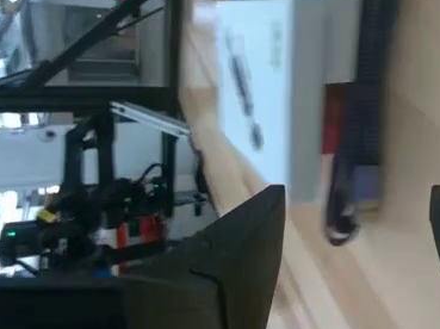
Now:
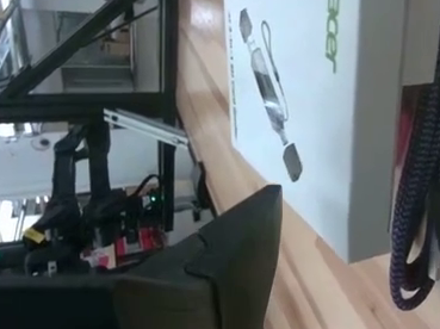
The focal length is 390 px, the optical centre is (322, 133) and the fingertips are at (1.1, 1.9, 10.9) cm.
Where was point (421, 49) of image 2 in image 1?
[339, 60]
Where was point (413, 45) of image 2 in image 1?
[332, 57]
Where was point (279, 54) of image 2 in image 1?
[249, 57]
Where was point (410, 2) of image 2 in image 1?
[329, 29]
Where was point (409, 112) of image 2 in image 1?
[340, 100]
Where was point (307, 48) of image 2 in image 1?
[265, 56]
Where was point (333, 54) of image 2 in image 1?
[278, 62]
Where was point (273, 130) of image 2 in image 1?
[244, 116]
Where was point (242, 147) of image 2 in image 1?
[227, 128]
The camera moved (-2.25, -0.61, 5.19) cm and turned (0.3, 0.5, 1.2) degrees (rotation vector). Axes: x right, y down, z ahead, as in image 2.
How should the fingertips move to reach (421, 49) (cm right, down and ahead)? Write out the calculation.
Match in image 1: (339, 60)
Lens distortion: small
Without the rotation = (339, 60) rotated by (-0.3, -0.5, -1.2) degrees = (334, 62)
Shift in x = 334 − 421 = -87 px
Pixels from centre = 334 − 322 = 12 px
Depth = (focal length × move right − pixels from centre × move ahead) / shift = (390 × (-2.25) − 12 × 5.19) / (-87) = (-877.5 − 62.28) / (-87) = -939.78 / (-87) = 10.8 cm
Right of the camera = (x − centre x) × depth / focal length = (421 − 322) × 10.8 / 390 = 2.7 cm
Down from the camera = (y − centre y) × depth / focal length = (49 − 133) × 10.8 / 390 = -2.3 cm
From the fingertips = (right, down, depth) − fingertips = (2.7, -2.3, 10.8) − (1.1, 1.9, 10.9) = (1.6, -4.2, -0.1) cm
Would the fingertips close on that exact spot? no
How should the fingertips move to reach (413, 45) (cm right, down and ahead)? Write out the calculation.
Match in image 1: (332, 57)
Lens distortion: small
Without the rotation = (332, 57) rotated by (-0.3, -0.5, -1.2) degrees = (327, 59)
Shift in x = 327 − 413 = -86 px
Pixels from centre = 327 − 322 = 5 px
Depth = (focal length × move right − pixels from centre × move ahead) / shift = (390 × (-2.25) − 5 × 5.19) / (-86) = (-877.5 − 25.95) / (-86) = -903.45 / (-86) = 10.5 cm
Right of the camera = (x − centre x) × depth / focal length = (413 − 322) × 10.5 / 390 = 2.5 cm
Down from the camera = (y − centre y) × depth / focal length = (45 − 133) × 10.5 / 390 = -2.4 cm
From the fingertips = (right, down, depth) − fingertips = (2.5, -2.4, 10.5) − (1.1, 1.9, 10.9) = (1.4, -4.3, -0.4) cm
Would the fingertips close on that exact spot? no
